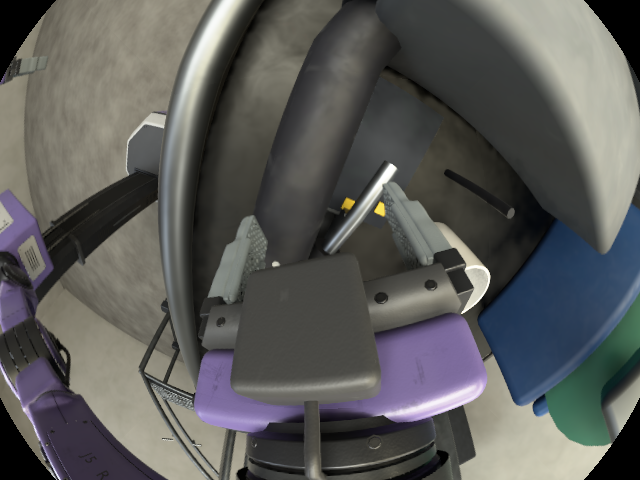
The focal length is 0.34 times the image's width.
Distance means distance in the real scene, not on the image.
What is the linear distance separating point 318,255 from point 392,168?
0.371ft

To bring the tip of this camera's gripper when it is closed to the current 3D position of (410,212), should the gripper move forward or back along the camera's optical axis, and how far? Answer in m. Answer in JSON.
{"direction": "back", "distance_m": 0.047}

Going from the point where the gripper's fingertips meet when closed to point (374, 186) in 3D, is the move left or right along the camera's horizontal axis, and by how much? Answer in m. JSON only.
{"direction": "right", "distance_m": 0.049}

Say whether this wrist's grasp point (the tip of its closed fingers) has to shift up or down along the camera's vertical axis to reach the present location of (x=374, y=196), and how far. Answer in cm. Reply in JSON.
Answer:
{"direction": "up", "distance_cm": 2.1}

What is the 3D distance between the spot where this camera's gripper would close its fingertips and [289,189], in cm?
3.6

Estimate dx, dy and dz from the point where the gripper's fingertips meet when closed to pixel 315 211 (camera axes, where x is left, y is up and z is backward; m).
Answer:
(0.004, 0.006, -0.029)

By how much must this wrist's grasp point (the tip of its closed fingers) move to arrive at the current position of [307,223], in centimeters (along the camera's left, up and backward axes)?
(1.1, -0.5, -3.2)

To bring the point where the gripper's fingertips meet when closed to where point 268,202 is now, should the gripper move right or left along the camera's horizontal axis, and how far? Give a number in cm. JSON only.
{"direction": "left", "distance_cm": 4.5}

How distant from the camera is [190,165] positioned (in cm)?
22.6

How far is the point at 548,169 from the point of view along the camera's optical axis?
0.446ft

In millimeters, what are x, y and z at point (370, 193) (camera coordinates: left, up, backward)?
(-46, 43, -191)

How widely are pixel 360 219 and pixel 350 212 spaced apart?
0.038 feet

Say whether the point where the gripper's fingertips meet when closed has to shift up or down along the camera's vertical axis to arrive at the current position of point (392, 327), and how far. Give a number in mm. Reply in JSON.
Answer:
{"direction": "down", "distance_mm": 46}

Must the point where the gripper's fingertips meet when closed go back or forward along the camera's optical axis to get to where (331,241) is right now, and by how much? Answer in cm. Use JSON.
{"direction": "forward", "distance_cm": 6.3}

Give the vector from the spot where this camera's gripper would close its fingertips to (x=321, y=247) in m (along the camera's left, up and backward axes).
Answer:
(-0.001, -0.027, -0.071)

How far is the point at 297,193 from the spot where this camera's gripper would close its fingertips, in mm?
30

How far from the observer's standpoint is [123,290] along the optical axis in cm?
171.5

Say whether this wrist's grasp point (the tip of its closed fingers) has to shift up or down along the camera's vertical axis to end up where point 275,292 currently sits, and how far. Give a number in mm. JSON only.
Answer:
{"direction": "down", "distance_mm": 32}

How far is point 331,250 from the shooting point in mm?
224
